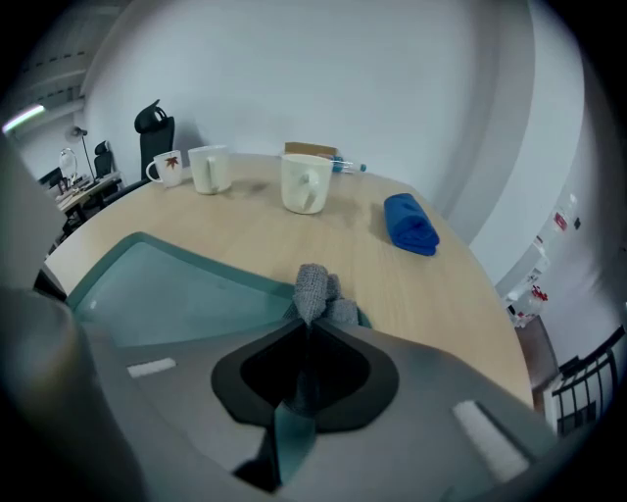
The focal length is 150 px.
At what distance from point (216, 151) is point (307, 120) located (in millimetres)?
564

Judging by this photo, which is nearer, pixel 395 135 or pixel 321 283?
pixel 321 283

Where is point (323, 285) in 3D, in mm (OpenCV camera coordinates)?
(9, 31, 115)

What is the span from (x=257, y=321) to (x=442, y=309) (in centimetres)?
20.7

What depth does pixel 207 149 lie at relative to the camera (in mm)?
212

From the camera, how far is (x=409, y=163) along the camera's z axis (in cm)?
58.6

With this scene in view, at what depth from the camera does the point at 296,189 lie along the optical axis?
0.22 metres

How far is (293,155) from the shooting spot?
9.19 inches

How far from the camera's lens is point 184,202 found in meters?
0.24

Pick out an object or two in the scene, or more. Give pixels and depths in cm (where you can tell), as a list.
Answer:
- tray (167, 290)
- grey cloth (315, 285): 11.4 cm

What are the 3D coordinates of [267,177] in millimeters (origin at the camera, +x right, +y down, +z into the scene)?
(-127, -199, 384)

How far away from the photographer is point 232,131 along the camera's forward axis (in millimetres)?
641

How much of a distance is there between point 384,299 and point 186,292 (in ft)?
0.67

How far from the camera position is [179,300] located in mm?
108

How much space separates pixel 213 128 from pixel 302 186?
3.123ft

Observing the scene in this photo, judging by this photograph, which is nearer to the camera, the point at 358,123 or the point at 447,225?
the point at 447,225

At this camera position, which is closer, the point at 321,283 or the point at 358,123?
the point at 321,283

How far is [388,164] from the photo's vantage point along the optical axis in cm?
61.8
